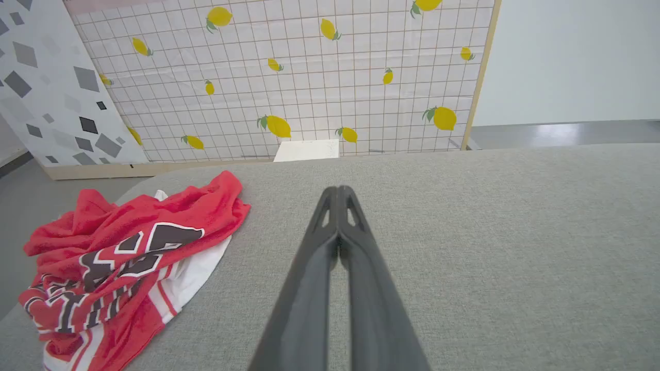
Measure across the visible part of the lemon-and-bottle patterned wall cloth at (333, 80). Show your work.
Actual size ≈ 123.8 cm
Edges: (102, 80), (476, 80)
Size in pixels = 476 - 102 = 374 px
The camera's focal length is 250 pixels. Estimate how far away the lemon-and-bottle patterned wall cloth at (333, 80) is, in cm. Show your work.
Distance = focal length · actual size / size in pixels = 250 · 123.8 / 374 = 82.8 cm
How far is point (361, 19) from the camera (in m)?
0.707
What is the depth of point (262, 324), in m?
0.207
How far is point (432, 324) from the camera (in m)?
0.195
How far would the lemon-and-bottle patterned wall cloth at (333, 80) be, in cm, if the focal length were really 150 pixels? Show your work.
Distance = focal length · actual size / size in pixels = 150 · 123.8 / 374 = 49.7 cm
